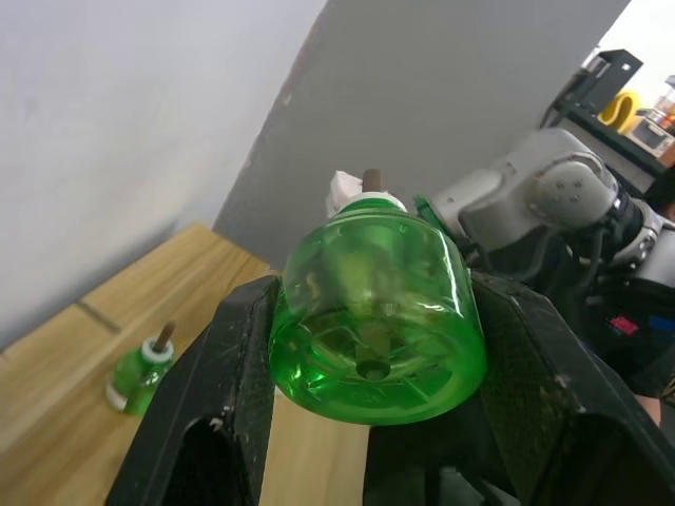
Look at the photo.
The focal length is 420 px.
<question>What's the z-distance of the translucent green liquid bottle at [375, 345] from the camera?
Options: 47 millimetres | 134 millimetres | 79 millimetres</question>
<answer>79 millimetres</answer>
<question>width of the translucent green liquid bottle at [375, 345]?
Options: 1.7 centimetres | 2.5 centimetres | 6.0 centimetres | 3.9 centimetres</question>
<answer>3.9 centimetres</answer>
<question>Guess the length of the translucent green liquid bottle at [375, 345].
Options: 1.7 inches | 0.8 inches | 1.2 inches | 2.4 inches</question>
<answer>2.4 inches</answer>
